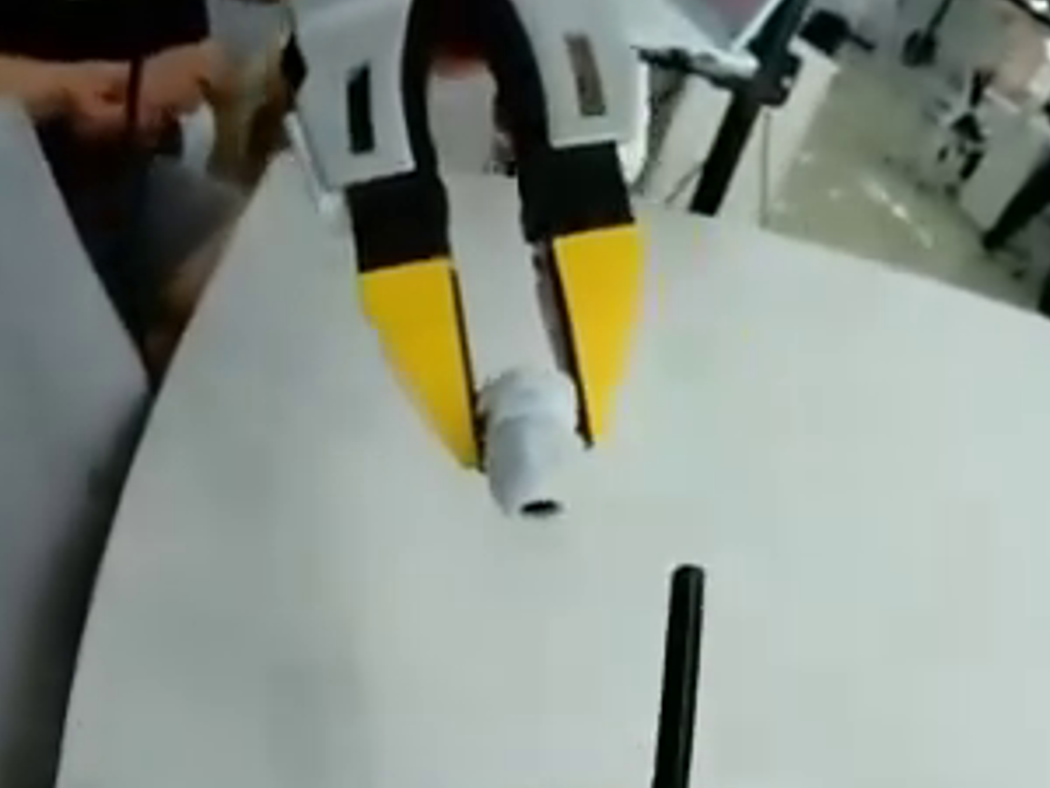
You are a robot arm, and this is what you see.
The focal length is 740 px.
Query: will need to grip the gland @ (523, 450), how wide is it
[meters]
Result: 0.020 meters.
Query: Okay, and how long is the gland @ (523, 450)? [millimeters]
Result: 32 millimeters.
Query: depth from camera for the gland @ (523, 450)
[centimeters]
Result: 14.8 centimeters.
